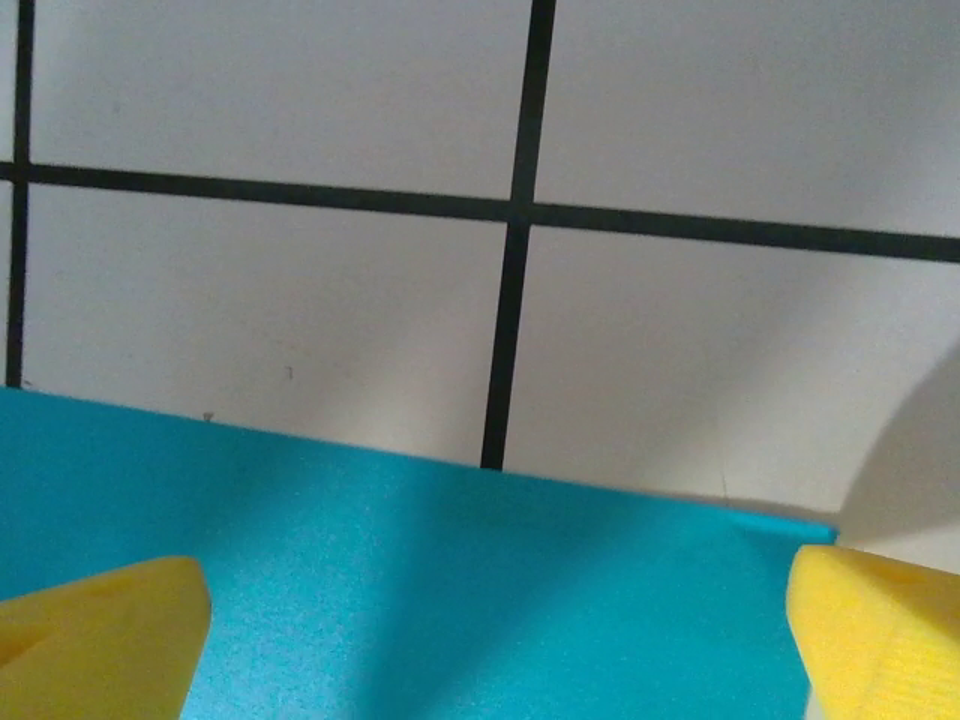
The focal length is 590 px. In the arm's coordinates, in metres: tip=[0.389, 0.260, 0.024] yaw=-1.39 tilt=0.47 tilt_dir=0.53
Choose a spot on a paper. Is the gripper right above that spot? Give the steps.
Paper: at (450, 584)
Where the gripper would land: (503, 558)
Gap right in the picture ~ -0.010 m
Gap up in the picture ~ -0.005 m
Picture right, in the arm's axes = (cos(yaw), sin(yaw)) = (cos(-1.39), sin(-1.39)) = (0.180, -0.984)
Picture up, in the arm's axes = (-sin(yaw), cos(yaw)) = (0.984, 0.180)
Move = gap right * picture right + gap up * picture up = -0.010 * (0.180, -0.984) + (-0.005) * (0.984, 0.180) = (-0.007, 0.009) m
New position = tip + move = (0.389, 0.260) + (-0.007, 0.009) = (0.382, 0.269) m
Length of the move = sqrt((-0.007)**2 + 0.009**2) = 0.011 m
Lined up (within 0.02 m)? 0.011 < 0.02, so yes
